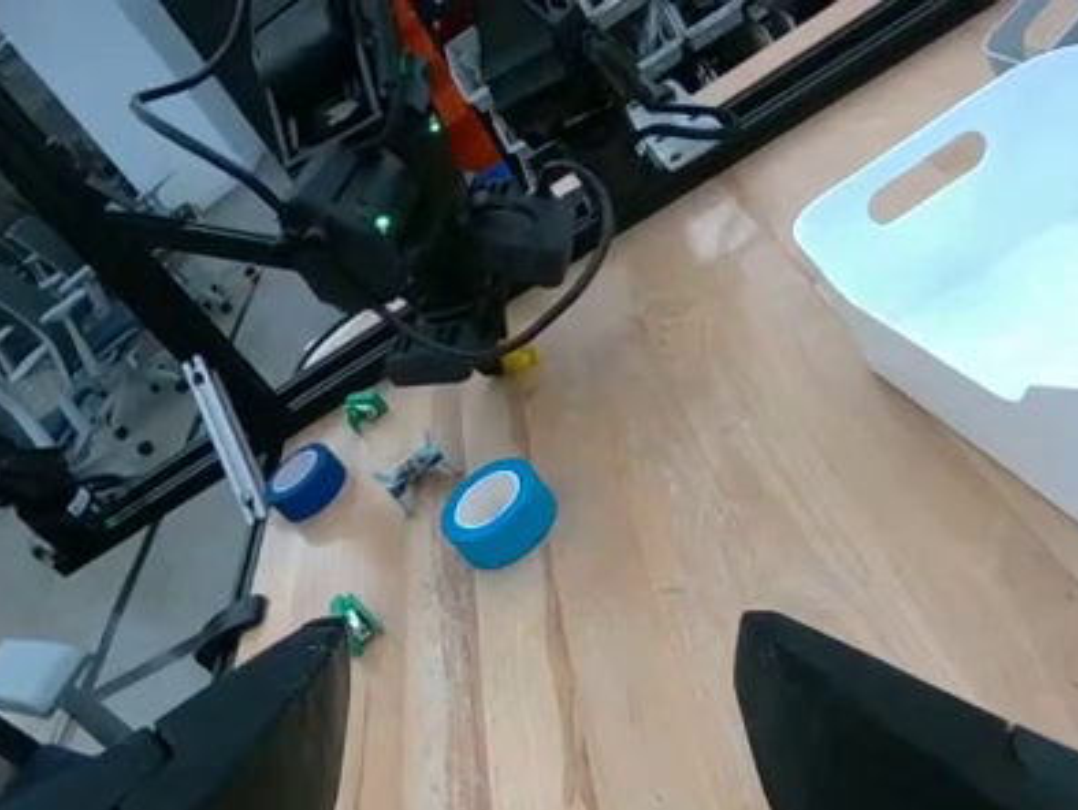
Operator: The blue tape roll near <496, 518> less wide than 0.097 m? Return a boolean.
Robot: true
